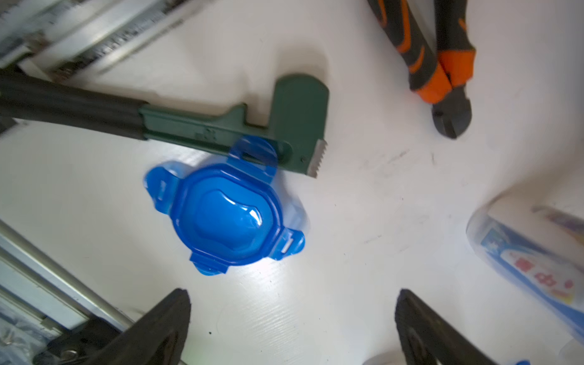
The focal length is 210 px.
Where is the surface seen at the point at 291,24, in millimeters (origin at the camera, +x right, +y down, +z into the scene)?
(0, -94, 132)

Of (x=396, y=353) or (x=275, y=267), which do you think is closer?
(x=275, y=267)

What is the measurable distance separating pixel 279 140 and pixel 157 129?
0.258 feet

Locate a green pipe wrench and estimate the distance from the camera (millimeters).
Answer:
(297, 116), 131 millimeters

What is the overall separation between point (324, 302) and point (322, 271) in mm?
43

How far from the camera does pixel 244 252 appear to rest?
0.171 m

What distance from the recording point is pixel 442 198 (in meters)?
0.199

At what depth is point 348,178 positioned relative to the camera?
0.585 feet

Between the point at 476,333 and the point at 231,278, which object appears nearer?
the point at 231,278

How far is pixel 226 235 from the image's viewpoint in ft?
0.545

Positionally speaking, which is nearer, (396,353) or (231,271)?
(231,271)

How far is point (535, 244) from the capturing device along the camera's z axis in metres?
0.171

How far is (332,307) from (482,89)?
0.237 m

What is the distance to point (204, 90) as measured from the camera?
0.140m

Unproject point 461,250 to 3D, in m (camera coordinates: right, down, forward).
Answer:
(0.185, 0.069, 0.229)

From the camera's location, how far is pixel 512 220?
190 mm

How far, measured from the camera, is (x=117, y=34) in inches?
5.27

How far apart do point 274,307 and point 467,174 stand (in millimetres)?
224
